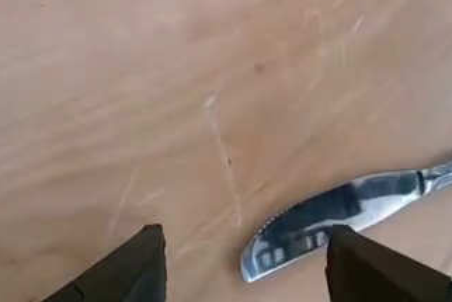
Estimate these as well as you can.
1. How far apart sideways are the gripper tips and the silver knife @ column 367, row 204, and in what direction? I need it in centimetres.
Right 5.2 centimetres
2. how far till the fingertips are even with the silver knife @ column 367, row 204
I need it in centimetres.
About 6.0 centimetres
